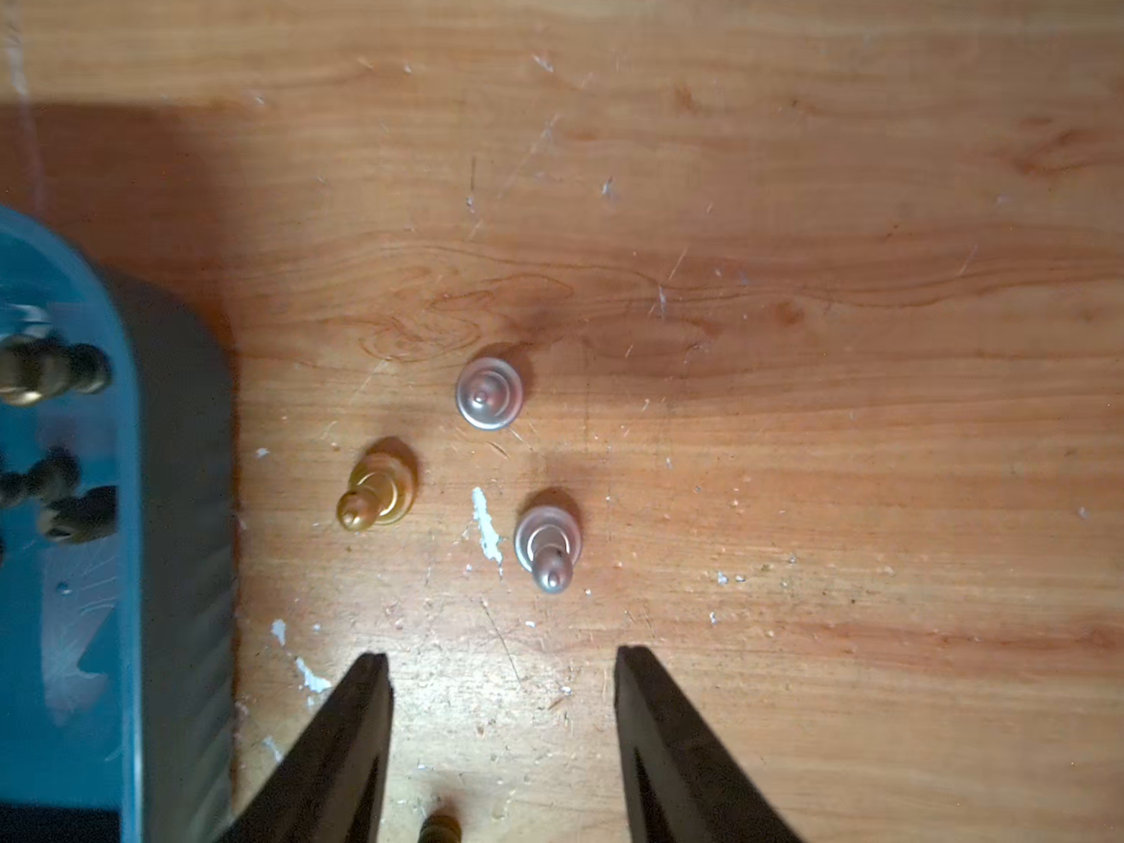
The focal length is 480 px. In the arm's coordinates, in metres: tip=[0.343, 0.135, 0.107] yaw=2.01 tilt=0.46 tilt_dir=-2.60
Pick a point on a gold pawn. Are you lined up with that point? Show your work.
Gold pawn: pixel (376, 503)
Where the gripper would land: (517, 549)
Offset right in the image ≈ -0.045 m
Offset up in the image ≈ 0.020 m
Image right, in the arm's axes = (cos(yaw), sin(yaw)) = (cos(2.01), sin(2.01)) = (-0.425, 0.905)
Image up, in the arm's axes = (-sin(yaw), cos(yaw)) = (-0.905, -0.425)
Move = offset right × image right + offset up × image up = -0.045 × (-0.425, 0.905) + 0.020 × (-0.905, -0.425) = (0.001, -0.049) m
Target = tip + move = (0.343, 0.135) + (0.001, -0.049) = (0.344, 0.086) m
Distance to move = √(0.001² + (-0.049)²) = 0.049 m
Lined up (within 0.02 m)? 0.049 ≥ 0.02, so no
